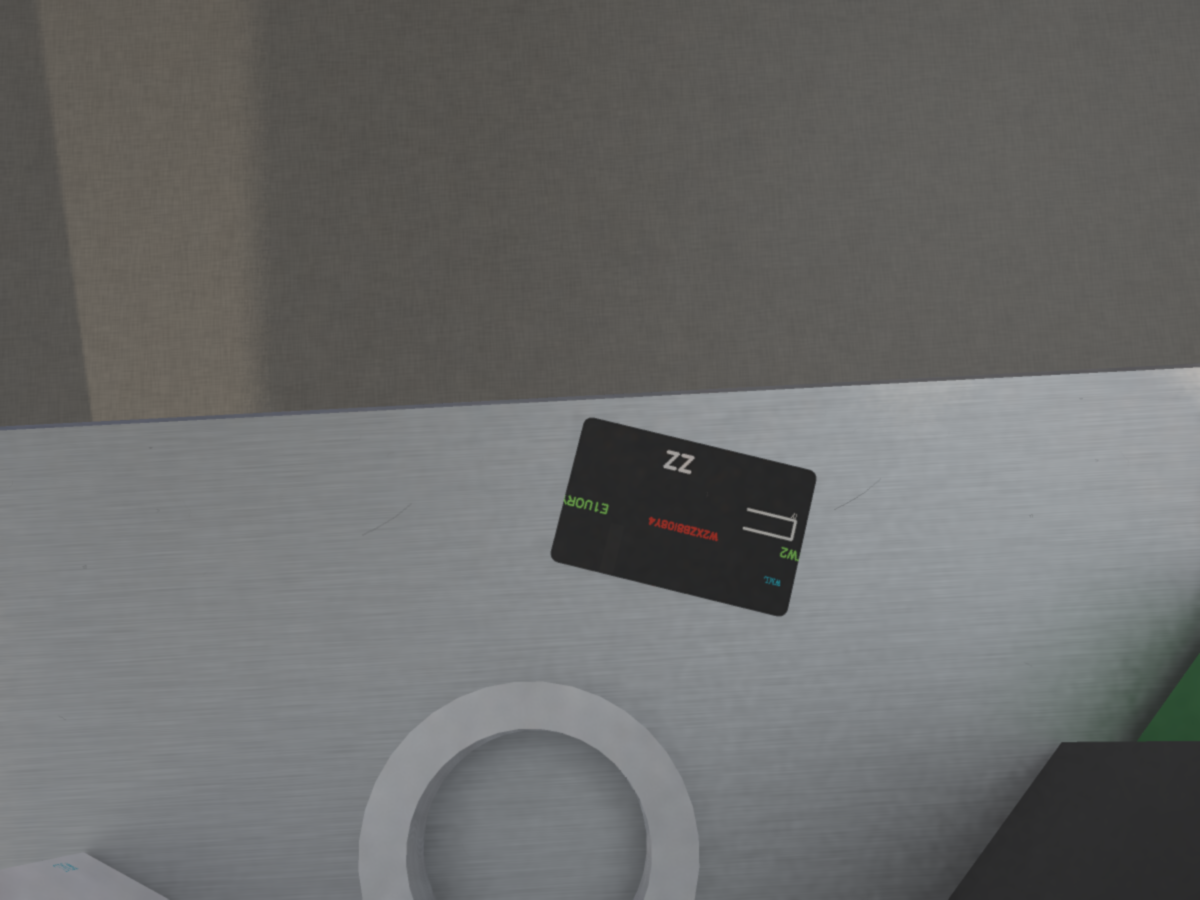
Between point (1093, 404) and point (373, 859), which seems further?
point (1093, 404)

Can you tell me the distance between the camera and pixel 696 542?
0.517 metres

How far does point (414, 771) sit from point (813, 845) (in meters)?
0.142

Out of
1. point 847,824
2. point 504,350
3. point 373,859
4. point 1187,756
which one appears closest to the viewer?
point 1187,756

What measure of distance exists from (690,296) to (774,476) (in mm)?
967

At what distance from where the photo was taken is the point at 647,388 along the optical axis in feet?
4.775

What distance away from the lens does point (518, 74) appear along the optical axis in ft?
4.993

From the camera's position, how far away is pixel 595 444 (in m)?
0.524

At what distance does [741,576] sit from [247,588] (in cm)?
17.4

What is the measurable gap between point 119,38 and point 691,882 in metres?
1.330

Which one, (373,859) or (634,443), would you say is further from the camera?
(634,443)

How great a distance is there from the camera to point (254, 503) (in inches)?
20.48

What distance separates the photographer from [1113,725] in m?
0.505

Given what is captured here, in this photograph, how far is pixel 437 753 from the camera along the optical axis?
0.456 m

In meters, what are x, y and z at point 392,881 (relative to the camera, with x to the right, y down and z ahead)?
(-0.064, 0.133, 0.448)

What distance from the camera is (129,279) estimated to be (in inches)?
58.13

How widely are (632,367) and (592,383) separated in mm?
43

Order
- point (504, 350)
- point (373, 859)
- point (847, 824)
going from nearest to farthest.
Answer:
point (373, 859), point (847, 824), point (504, 350)

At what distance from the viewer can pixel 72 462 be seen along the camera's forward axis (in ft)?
1.715

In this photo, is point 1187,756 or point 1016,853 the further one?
point 1016,853

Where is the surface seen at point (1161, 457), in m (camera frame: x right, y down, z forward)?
(0.202, 0.003, 0.524)

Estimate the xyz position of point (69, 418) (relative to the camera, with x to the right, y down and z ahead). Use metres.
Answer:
(-0.527, -0.031, 1.448)

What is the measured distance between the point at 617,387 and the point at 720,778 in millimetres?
970
